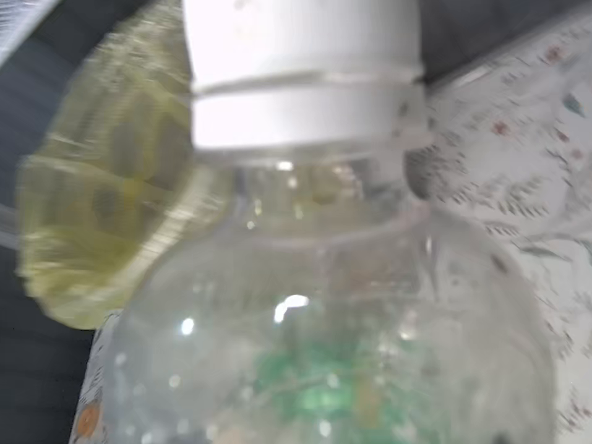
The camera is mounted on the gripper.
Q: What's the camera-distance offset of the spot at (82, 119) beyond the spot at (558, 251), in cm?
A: 6.0 centimeters
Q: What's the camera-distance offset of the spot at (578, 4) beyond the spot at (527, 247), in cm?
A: 6.9 centimeters
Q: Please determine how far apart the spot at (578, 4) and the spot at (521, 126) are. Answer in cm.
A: 16.2 centimeters
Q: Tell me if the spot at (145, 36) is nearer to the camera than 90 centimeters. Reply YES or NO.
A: YES
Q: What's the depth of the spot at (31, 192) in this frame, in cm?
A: 37.5 centimeters
